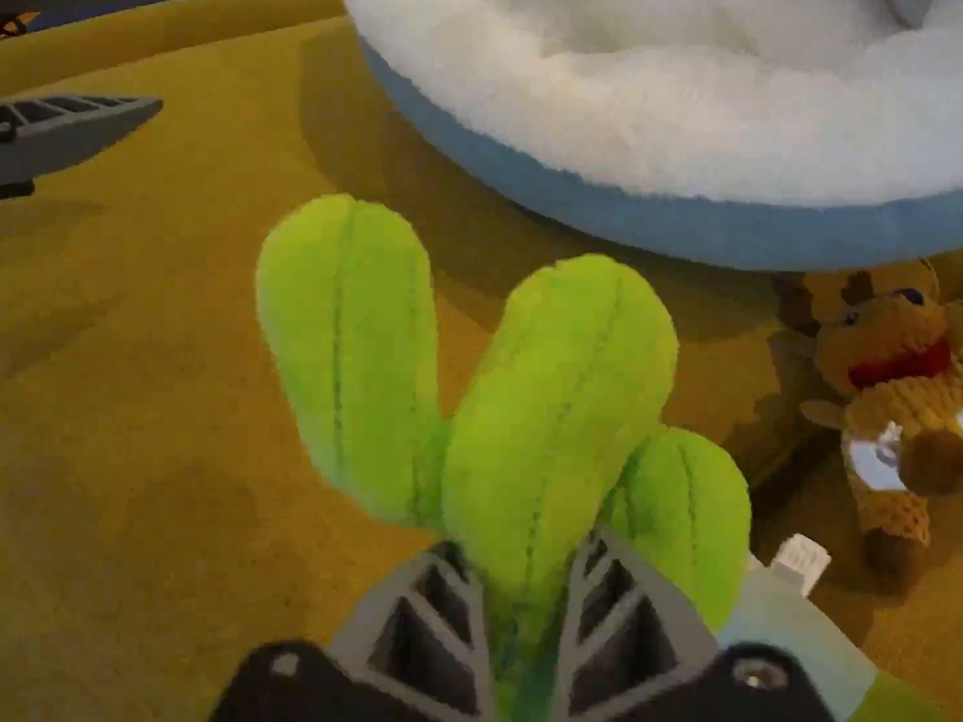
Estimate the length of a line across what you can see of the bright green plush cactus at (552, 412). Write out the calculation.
Actual size ≈ 6.2 cm
Edges: (375, 515), (675, 341)
Size in the image = √((675 − 375)² + (515 − 341)²) = 347 px
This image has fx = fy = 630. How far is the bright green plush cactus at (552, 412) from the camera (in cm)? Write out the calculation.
Distance = focal length × actual size ÷ size in the image = 630 × 6.2 ÷ 347 = 11.3 cm
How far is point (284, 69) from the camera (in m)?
0.472
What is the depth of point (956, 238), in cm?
26.2
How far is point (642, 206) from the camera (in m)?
0.283
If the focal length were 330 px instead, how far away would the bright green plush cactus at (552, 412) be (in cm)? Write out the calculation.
Distance = focal length × actual size ÷ size in the image = 330 × 6.2 ÷ 347 = 5.9 cm
